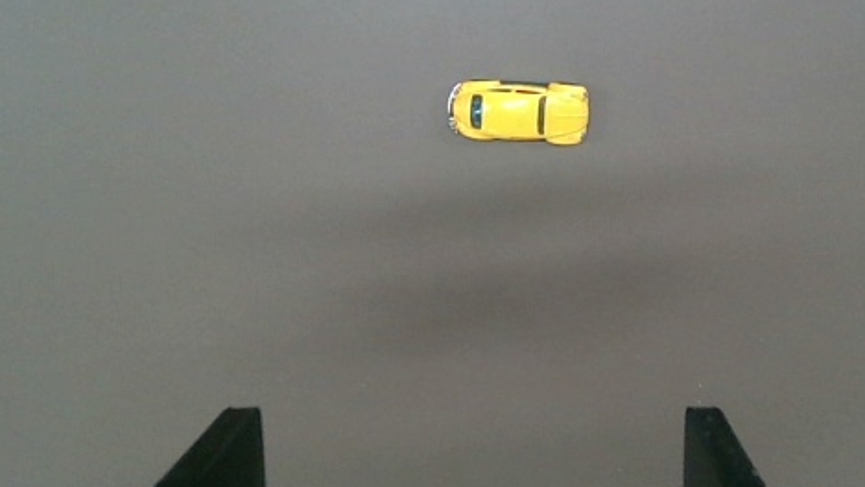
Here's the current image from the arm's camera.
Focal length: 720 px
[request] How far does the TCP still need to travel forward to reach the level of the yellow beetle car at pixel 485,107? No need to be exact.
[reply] 15 inches
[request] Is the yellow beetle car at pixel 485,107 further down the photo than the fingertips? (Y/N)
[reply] N
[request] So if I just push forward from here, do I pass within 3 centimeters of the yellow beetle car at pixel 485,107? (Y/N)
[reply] N
